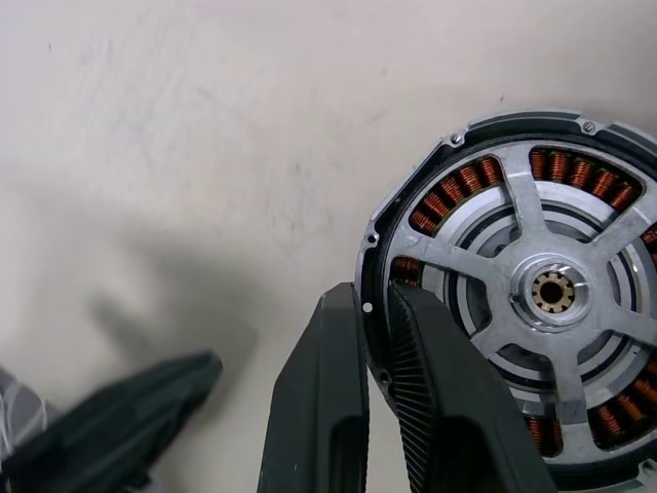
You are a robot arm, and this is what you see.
- viewer distance to the motor housing at (407, 221): 9.8 cm.
- distance from the motor housing at (407, 221) to the spoked rotor at (544, 293): 3.4 cm.
- front-most of the spot at pixel (271, 279), the spoked rotor at (544, 293): The spoked rotor at (544, 293).
- distance from the spot at pixel (432, 231) to the spot at pixel (196, 335): 11.8 cm.
- the spot at pixel (156, 326) depth: 18.4 cm.
- range to the spot at pixel (140, 464): 14.2 cm.
- the spot at pixel (237, 408) range from camera: 16.1 cm.
